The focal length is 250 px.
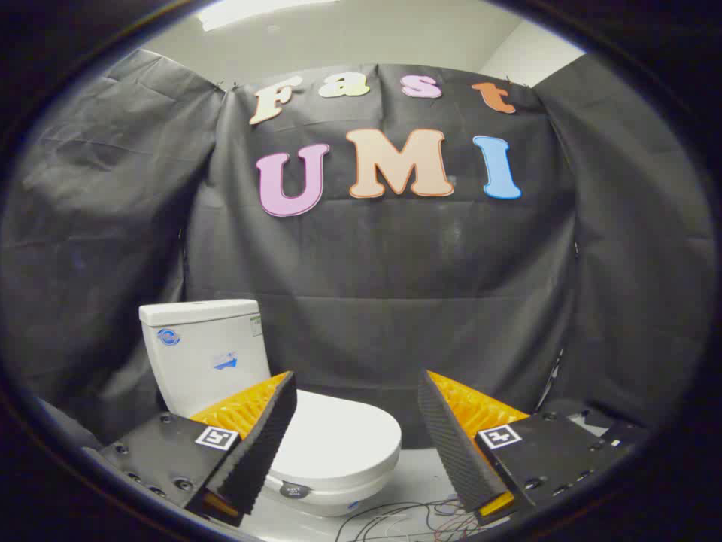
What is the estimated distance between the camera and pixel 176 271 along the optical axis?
2.512 ft

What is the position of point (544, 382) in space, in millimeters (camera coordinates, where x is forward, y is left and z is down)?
(714, -774, 524)

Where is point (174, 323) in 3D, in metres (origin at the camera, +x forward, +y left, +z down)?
(0.419, 0.412, 0.126)

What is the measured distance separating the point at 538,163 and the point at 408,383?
3.627 ft

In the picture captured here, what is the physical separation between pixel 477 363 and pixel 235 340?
0.78 m

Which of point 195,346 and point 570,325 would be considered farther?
point 570,325

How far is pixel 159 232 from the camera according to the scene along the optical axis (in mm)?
655

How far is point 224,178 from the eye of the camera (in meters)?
0.85

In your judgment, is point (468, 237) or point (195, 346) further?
point (468, 237)

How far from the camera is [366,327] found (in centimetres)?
78.9

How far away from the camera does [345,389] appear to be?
2.568 feet

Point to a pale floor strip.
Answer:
[418, 471]

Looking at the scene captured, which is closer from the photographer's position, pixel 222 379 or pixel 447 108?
pixel 222 379

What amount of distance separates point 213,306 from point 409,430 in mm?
849

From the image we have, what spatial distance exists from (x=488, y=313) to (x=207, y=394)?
89.7 centimetres

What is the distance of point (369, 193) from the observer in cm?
77.7

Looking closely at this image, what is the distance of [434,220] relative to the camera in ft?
2.52

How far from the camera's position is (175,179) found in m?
0.68
